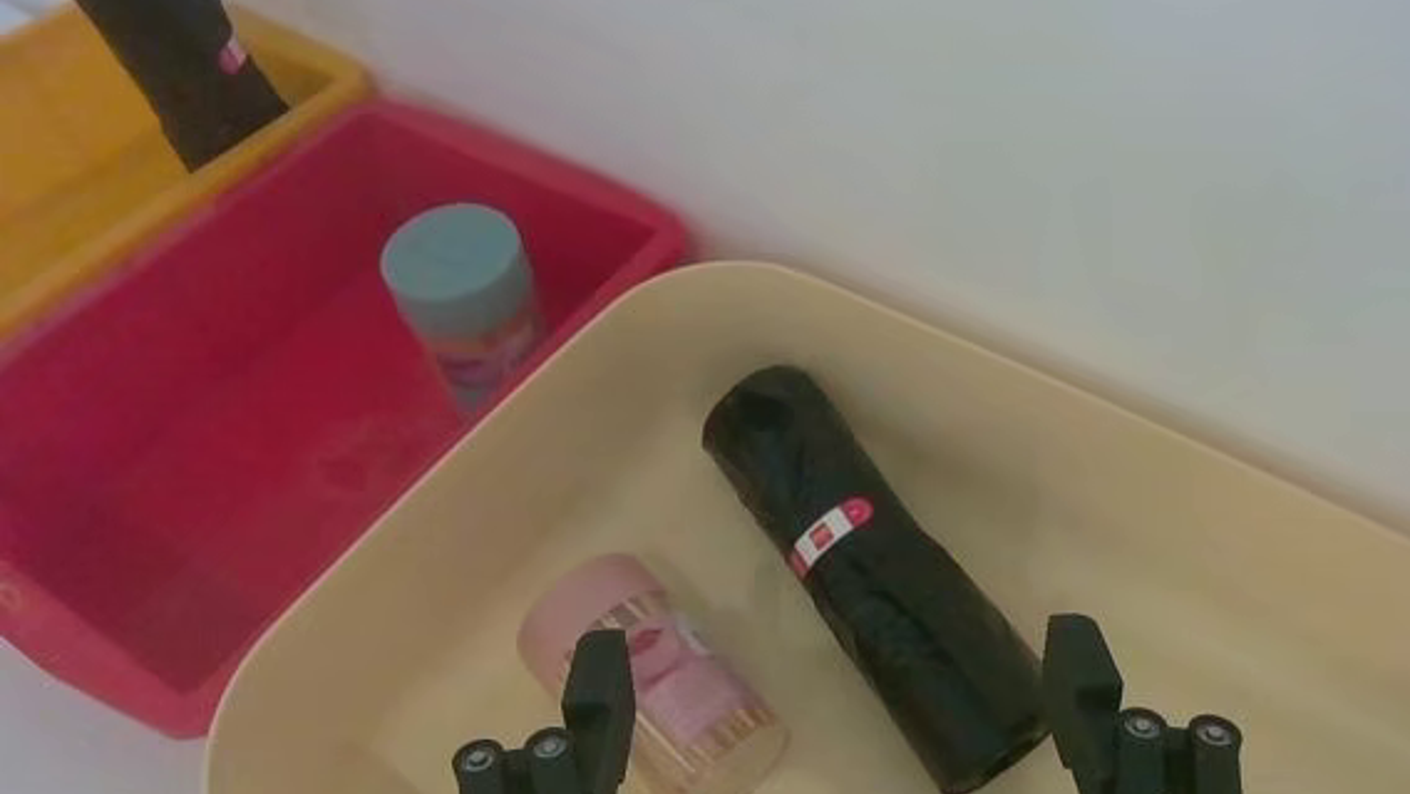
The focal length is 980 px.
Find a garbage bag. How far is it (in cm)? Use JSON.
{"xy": [877, 571], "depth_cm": 31.3}
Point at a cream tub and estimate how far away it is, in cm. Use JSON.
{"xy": [1391, 695], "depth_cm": 30.2}
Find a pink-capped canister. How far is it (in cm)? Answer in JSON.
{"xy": [654, 695], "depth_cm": 29.5}
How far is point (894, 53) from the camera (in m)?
0.280
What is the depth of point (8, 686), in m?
0.336
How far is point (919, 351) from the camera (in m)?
0.332
